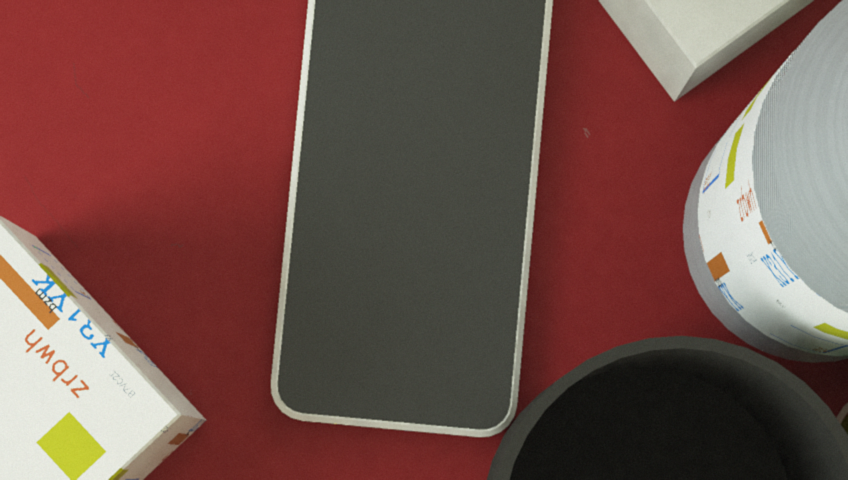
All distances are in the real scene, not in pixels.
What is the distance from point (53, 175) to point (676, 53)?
18.5 centimetres

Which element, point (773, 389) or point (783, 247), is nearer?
point (783, 247)

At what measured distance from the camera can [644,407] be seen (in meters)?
0.67

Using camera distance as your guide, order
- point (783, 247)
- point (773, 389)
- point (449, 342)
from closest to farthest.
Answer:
point (783, 247) → point (773, 389) → point (449, 342)

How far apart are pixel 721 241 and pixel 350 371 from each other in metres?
0.12

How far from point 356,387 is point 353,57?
95mm

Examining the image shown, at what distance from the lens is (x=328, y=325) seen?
2.186 ft

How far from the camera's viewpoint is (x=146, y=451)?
0.61 m

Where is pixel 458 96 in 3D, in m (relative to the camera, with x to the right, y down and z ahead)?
(0.010, -0.041, 0.673)

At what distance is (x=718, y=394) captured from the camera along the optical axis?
668mm

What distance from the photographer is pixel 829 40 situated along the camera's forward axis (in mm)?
484

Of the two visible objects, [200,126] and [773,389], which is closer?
[773,389]

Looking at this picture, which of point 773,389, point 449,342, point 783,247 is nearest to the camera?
point 783,247

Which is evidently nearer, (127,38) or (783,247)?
(783,247)

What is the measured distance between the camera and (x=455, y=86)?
673 millimetres

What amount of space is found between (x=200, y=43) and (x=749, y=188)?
21.0 cm

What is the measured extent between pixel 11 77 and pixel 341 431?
141mm

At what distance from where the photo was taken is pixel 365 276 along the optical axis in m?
0.67

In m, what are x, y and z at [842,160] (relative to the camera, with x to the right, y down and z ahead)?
(0.084, -0.016, 0.469)

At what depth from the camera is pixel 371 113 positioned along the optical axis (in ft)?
2.21

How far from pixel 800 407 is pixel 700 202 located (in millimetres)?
78

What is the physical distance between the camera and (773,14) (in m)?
0.63

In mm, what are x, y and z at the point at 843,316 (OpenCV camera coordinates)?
(95, 17, 531)
